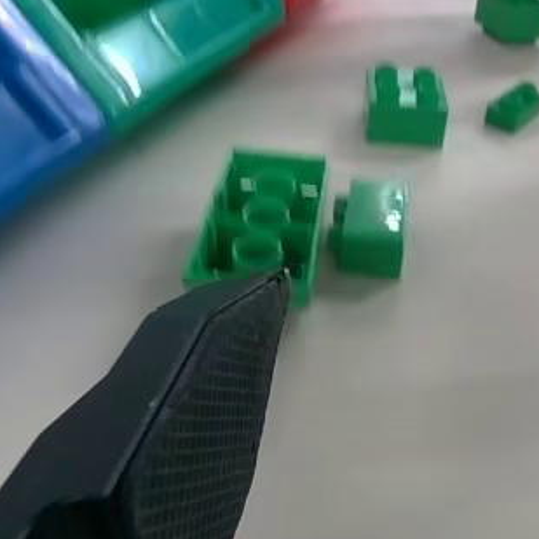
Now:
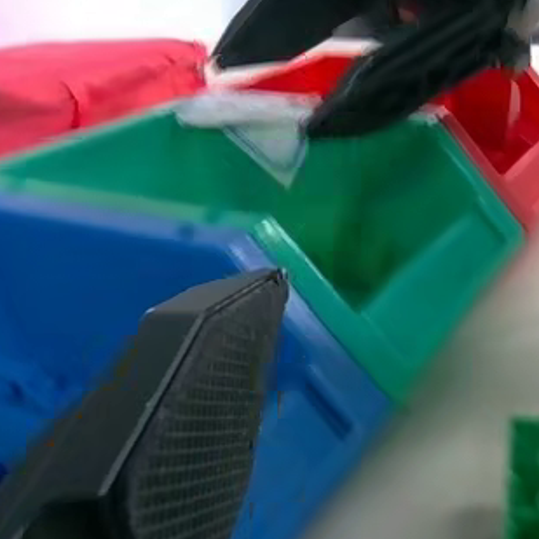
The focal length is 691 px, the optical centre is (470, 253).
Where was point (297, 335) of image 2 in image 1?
[6, 35]
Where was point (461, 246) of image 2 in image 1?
[210, 3]
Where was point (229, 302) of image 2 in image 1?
on the gripper
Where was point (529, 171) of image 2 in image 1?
out of view
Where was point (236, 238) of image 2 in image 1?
out of view
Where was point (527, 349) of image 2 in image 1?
[273, 114]
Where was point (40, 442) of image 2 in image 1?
on the gripper
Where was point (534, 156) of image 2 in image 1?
out of view
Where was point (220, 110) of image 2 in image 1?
out of view
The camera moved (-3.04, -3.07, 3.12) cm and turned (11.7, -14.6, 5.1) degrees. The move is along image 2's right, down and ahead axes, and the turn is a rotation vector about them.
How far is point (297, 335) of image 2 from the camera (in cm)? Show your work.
Same point in image 1: (6, 35)
Lens distortion: too large to triangulate
Depth by eye ≈ 18.5 cm
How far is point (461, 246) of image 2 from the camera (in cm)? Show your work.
Same point in image 1: (210, 3)
Lens distortion: small
Corrected for the turn = (210, 3) rotated by (-11.7, 14.6, -5.1) degrees = (392, 178)
Disparity in x = 392 − 461 = -69 px
Pixels from centre = 392 − 470 = -78 px
Depth = (focal length × move right − pixels from centre × move ahead) ÷ disparity = (691 × (-3.04) − (-78) × 3.12) ÷ (-69) = (-2100.64 − (-243.36)) ÷ (-69) = -1857.28 ÷ (-69) = 26.9 cm
